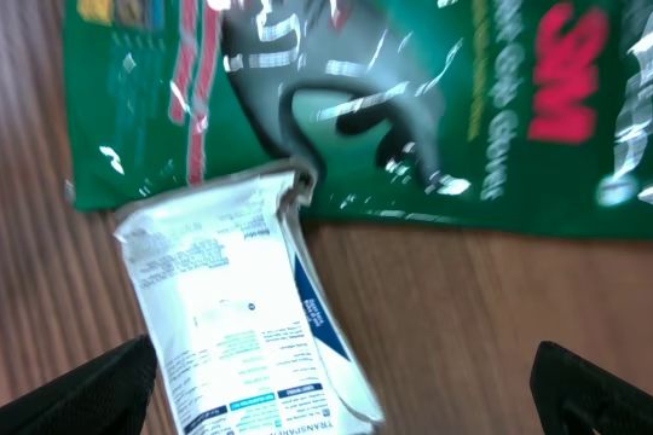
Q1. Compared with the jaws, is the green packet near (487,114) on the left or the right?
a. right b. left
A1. a

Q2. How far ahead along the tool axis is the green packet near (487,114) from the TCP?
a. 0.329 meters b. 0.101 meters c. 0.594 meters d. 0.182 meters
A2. b

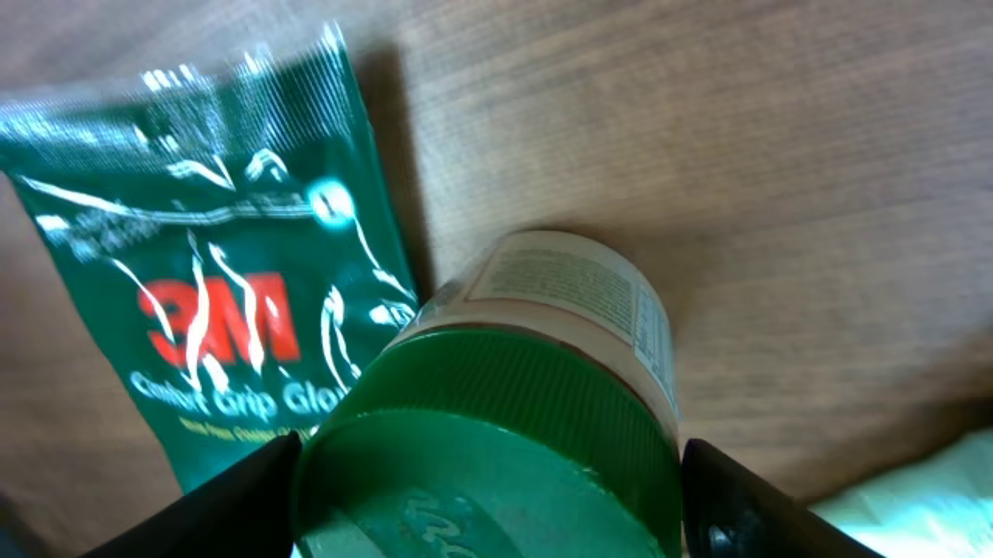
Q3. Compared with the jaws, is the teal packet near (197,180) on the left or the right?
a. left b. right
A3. a

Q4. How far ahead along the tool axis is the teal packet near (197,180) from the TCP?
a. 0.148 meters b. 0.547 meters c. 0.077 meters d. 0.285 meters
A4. c

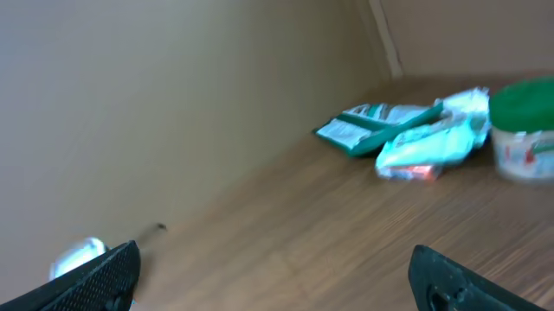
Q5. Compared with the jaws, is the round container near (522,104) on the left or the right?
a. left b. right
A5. b

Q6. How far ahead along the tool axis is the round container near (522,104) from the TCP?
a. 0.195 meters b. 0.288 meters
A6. a

